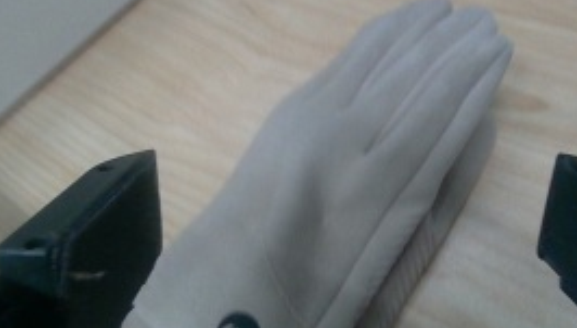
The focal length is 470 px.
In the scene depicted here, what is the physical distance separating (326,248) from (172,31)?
19.2cm

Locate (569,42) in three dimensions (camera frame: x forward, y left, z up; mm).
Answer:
(226, -139, 60)

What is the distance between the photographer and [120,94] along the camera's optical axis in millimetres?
279

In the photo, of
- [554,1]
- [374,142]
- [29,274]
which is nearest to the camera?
[29,274]

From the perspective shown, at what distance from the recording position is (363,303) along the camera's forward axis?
0.170 metres

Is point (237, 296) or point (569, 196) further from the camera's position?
point (237, 296)

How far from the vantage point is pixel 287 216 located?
0.576 feet

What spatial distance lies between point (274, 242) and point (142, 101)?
0.142 metres

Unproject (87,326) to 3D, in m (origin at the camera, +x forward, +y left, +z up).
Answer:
(0.072, 0.030, -0.025)

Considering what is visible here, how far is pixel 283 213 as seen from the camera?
0.176 metres

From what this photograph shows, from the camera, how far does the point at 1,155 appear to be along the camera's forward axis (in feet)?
0.894

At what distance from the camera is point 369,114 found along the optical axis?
192mm

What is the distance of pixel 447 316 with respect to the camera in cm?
17.1

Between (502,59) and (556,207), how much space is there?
0.388 feet

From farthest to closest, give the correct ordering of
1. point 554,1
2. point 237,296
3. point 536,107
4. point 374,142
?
point 554,1 > point 536,107 > point 374,142 > point 237,296

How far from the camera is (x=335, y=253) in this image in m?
0.174

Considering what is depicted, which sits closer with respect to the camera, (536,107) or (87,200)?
(87,200)

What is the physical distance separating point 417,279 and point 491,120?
0.082 meters

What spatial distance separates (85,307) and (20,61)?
26.0 centimetres

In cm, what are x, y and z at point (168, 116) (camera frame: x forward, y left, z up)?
(26.1, 6.6, 2.6)

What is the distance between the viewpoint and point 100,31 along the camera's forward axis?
315 millimetres

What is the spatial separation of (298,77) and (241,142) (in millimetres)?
48

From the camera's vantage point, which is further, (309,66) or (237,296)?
(309,66)
